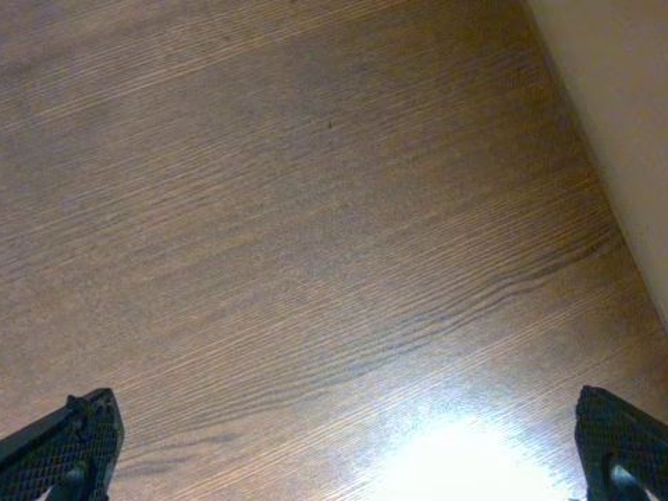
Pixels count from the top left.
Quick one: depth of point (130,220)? approximately 34.2 cm
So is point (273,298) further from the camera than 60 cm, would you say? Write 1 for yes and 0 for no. 0
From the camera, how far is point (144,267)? approximately 34.0 cm
